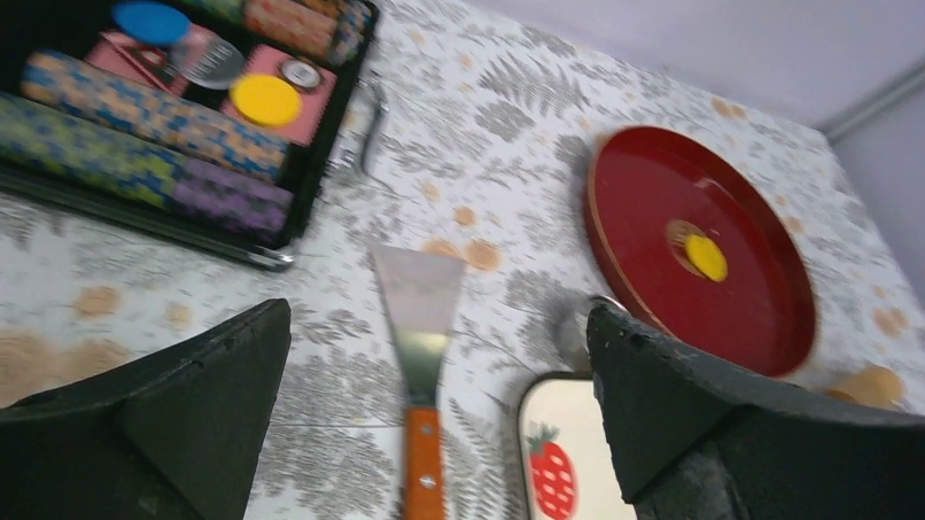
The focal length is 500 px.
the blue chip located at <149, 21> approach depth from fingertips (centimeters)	29.1
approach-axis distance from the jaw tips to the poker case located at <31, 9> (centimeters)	24.9
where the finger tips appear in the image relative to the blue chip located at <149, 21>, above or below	below
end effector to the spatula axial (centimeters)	15.1
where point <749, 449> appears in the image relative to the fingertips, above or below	below
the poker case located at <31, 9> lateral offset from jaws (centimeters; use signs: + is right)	-27.1
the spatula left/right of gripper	left
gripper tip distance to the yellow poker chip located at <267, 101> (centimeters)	29.2
